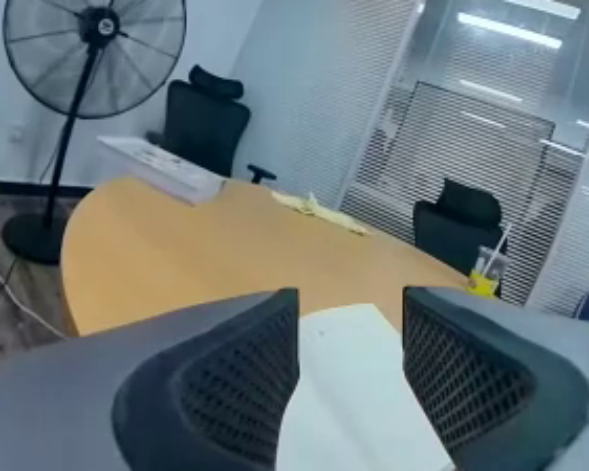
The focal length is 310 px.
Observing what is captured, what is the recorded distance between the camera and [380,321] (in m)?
0.415

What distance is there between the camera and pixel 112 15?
1.015m

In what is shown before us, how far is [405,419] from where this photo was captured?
0.991 feet

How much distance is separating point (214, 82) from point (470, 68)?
144.8cm

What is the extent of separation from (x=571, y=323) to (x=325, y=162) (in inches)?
66.43

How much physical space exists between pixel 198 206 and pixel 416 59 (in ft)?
4.593

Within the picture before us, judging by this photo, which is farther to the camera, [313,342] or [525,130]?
[525,130]

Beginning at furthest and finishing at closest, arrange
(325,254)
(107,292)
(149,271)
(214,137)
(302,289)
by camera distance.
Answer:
(214,137), (325,254), (302,289), (149,271), (107,292)

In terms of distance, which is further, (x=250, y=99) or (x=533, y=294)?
(x=250, y=99)

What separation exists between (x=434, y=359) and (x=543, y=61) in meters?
1.749

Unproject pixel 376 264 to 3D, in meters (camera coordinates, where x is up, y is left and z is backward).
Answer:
(-0.075, -0.191, -0.756)

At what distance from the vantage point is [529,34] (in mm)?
1084

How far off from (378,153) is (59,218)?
1.728m

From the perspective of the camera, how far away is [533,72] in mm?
1124

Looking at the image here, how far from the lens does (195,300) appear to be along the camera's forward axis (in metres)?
0.390

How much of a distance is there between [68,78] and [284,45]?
4.065ft

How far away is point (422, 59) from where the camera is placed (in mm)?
1381

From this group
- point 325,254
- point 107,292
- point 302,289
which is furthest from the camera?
point 325,254

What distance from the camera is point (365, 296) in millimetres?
577

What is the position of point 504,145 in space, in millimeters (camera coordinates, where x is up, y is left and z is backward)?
(384, -1007, -1272)

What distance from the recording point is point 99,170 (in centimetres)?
181.1

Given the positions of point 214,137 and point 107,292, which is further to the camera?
point 214,137

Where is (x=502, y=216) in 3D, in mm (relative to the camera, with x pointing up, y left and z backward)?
(37, -906, -1233)
